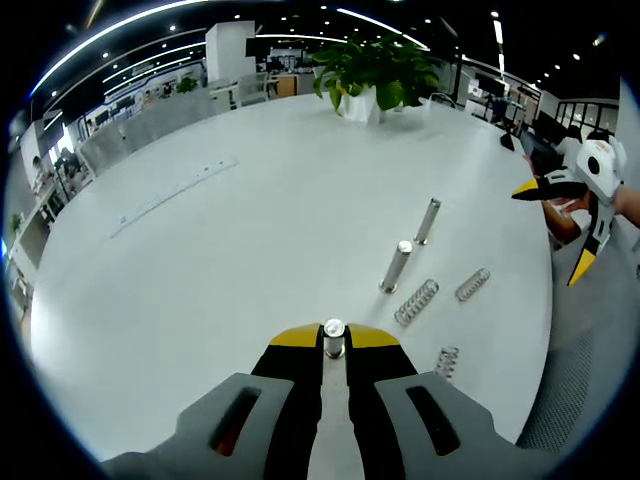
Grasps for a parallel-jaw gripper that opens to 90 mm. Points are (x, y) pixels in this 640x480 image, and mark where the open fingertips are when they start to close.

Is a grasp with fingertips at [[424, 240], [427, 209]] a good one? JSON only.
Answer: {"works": true}

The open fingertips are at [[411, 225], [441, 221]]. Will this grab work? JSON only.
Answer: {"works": true}

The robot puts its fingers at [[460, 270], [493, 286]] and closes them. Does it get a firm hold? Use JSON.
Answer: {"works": true}

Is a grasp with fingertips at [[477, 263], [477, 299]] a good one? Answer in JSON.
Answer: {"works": false, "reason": "slips"}

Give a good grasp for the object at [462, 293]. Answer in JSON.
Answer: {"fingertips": [[448, 305], [486, 265]]}

